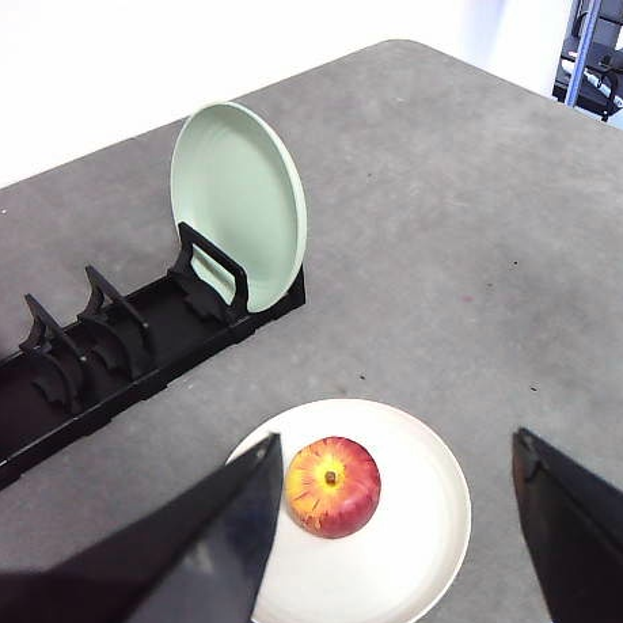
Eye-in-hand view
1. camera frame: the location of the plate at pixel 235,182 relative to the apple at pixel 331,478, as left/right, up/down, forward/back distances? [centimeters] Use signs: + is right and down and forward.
[-11.1, -26.2, 13.6]
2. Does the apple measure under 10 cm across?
yes
